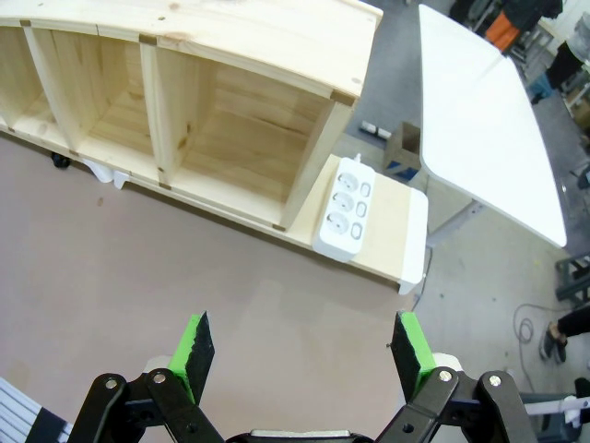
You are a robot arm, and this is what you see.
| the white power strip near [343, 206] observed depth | 52 centimeters |
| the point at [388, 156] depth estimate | 193 centimeters |
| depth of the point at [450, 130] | 86 centimeters |
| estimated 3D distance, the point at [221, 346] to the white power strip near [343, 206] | 29 centimeters |
